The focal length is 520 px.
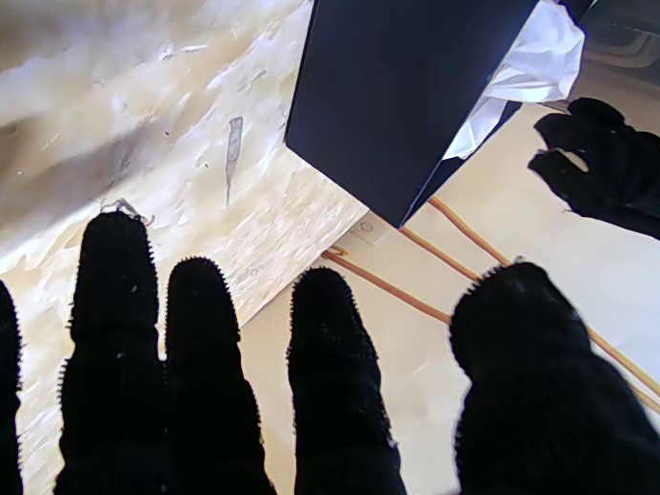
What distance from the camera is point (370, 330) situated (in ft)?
1.705

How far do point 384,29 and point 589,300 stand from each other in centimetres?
47.6

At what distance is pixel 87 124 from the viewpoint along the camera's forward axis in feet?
0.495

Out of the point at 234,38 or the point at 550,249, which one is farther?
the point at 550,249

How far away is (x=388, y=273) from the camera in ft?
1.854

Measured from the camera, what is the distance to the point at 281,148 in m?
0.285

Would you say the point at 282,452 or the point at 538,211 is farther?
the point at 538,211

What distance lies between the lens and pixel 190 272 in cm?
12.1

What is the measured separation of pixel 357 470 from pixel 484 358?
4.3 cm

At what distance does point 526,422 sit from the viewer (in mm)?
66

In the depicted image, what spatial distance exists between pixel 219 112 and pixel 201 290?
0.112m

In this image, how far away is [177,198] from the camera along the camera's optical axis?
8.91 inches

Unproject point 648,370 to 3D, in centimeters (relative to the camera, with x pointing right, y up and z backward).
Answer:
(30.2, -11.9, -55.0)

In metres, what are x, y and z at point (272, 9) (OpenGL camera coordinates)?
(-0.022, 0.089, -0.193)

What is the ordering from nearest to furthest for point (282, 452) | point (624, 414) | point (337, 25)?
point (624, 414)
point (337, 25)
point (282, 452)

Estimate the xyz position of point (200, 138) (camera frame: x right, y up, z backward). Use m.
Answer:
(-0.054, 0.045, -0.209)

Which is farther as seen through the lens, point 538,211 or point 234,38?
point 538,211

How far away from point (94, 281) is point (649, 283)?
63.3 cm

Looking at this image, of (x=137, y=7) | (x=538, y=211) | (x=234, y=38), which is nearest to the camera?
(x=137, y=7)

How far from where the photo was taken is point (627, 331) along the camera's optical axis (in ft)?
1.870

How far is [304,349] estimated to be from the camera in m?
0.122

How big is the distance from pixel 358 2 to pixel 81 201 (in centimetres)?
12.5

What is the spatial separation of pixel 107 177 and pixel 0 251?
43mm
